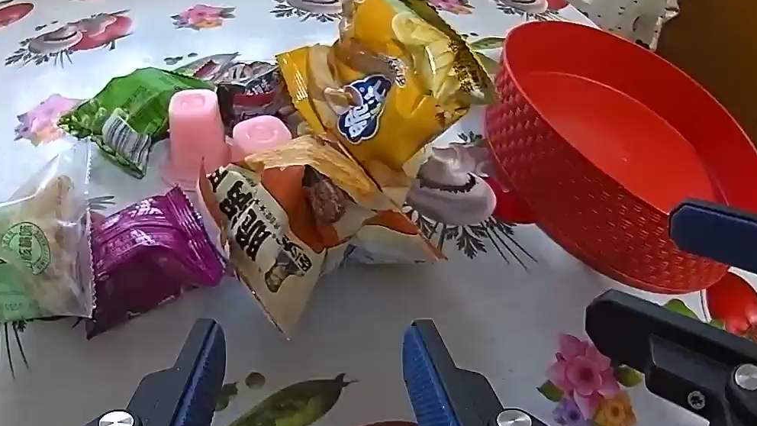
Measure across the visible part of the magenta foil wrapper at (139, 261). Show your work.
True size ≈ 4.3 cm
Opposite edges: (118, 211), (158, 306)
Apparent size = √((158 − 118)² + (306 − 211)²) = 103 px
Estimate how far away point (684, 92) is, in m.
0.28
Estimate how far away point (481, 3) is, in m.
0.45
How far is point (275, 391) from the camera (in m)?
0.17
